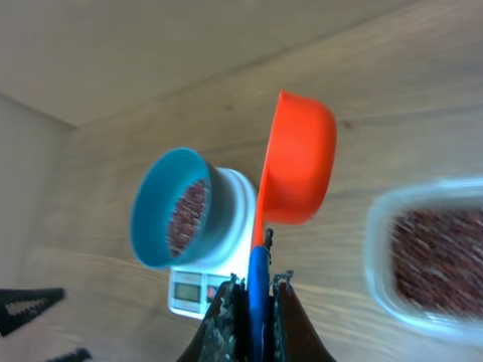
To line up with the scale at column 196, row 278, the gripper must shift left.
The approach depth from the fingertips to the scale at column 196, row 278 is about 12 in.
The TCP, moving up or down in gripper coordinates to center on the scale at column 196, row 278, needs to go 10 in down.
